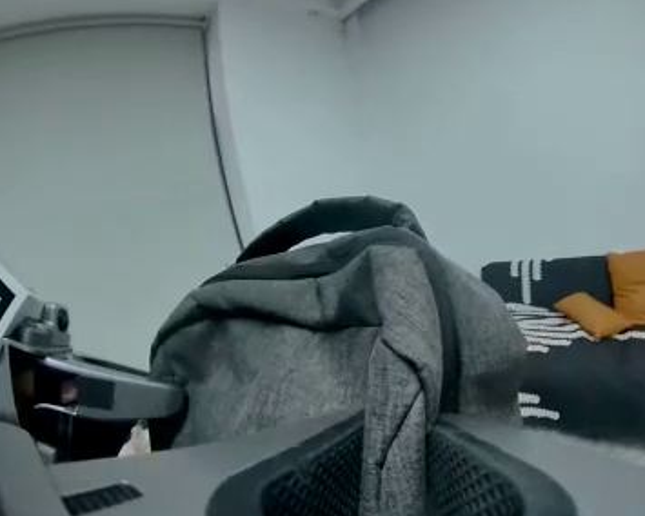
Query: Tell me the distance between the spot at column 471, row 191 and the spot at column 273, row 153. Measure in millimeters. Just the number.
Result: 1408
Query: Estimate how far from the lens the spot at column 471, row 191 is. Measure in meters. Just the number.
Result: 1.790
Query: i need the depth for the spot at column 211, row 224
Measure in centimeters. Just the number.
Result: 183.0
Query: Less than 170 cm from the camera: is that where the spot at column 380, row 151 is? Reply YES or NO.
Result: NO
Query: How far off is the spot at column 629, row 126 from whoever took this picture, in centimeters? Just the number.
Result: 86.9
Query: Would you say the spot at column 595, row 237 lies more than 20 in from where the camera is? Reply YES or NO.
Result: YES
